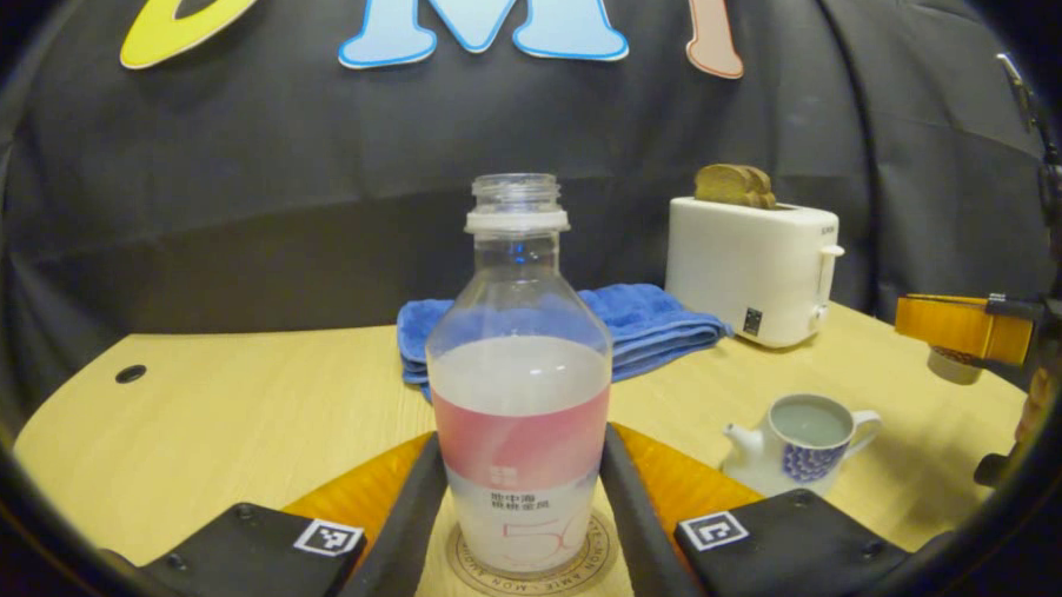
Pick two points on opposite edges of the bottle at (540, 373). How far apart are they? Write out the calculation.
True size ≈ 5.4 cm
Edge pixels: (429, 373), (610, 373)
Size in pixels = 610 − 429 = 181 px
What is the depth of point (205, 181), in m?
0.37
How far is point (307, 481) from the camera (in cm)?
20.4
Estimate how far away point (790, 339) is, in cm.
33.4
